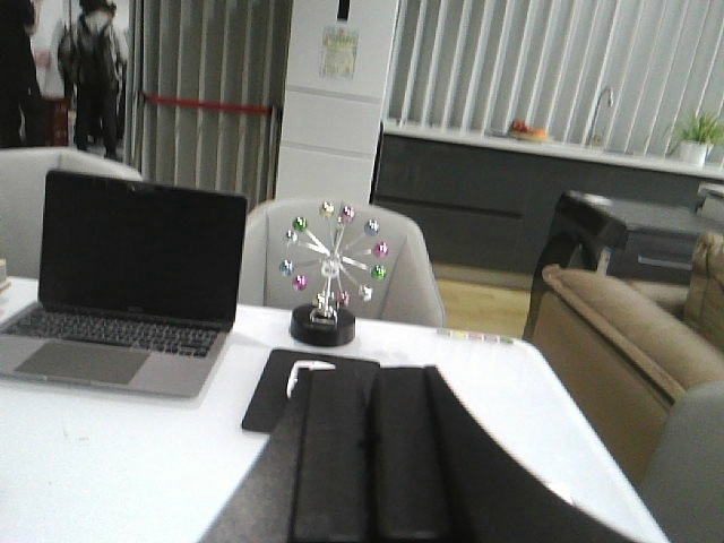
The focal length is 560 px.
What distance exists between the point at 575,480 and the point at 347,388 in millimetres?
623

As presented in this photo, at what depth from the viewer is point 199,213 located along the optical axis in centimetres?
84.3

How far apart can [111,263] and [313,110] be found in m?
2.541

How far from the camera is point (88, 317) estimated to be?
32.42 inches

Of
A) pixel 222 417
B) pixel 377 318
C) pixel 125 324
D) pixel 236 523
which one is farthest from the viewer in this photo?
pixel 377 318

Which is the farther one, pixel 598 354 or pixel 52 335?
pixel 598 354

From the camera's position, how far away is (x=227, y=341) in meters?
0.833

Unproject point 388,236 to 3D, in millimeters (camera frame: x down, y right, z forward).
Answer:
(-43, 60, 1115)

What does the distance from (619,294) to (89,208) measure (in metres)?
1.307

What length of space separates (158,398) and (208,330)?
0.173 m

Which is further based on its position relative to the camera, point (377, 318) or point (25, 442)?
point (377, 318)

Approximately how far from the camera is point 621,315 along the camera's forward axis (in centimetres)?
142.0

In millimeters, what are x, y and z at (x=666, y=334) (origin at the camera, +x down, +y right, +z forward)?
(173, 703, 1281)

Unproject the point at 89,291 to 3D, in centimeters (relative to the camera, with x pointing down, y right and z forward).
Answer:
(5.0, -41.1, 85.8)

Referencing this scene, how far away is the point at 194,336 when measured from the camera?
81.1 cm

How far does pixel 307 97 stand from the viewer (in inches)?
126.79

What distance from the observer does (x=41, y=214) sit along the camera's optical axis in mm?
1208

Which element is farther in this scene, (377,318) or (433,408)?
(377,318)

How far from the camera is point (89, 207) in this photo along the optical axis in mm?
840

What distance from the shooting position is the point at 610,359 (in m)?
1.363

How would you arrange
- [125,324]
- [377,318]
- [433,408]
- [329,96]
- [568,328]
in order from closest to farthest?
[433,408], [125,324], [377,318], [568,328], [329,96]

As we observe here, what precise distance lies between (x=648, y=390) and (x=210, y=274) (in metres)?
0.955

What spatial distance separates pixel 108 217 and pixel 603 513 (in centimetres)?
75.6
